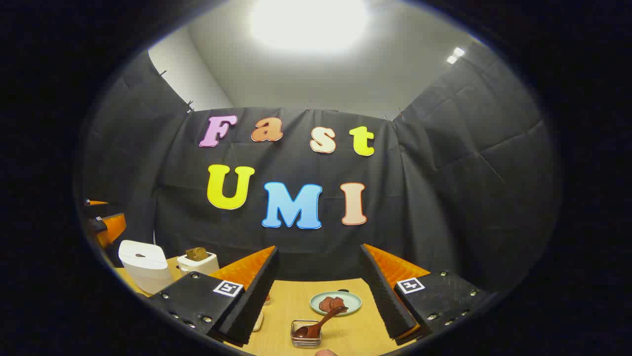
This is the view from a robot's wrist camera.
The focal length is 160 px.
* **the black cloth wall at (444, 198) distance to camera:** 649 millimetres
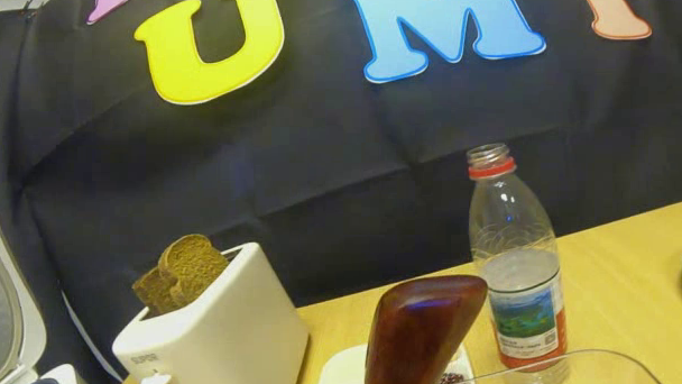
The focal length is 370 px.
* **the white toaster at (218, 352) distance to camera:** 270 millimetres
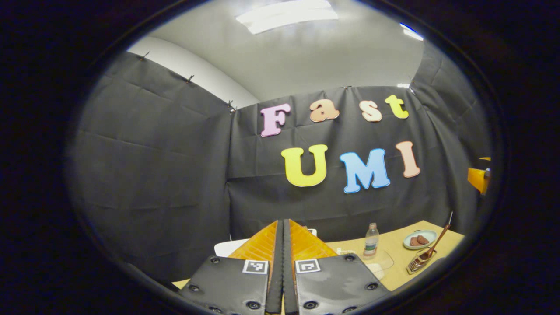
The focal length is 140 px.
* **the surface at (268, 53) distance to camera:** 1690 millimetres
